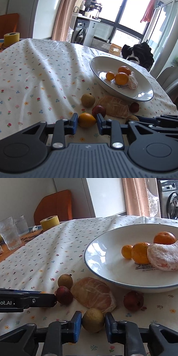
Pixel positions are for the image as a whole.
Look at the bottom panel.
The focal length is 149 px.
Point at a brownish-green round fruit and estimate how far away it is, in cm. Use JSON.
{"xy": [93, 320], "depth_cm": 12.9}
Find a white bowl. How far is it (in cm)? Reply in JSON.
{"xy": [100, 255], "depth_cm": 26.3}
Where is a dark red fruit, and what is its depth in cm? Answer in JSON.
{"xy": [64, 295], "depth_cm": 20.3}
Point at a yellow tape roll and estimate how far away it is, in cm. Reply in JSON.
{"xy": [49, 221], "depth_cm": 56.3}
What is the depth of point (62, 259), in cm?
33.0
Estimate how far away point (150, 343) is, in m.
0.08
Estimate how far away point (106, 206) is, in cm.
104.7
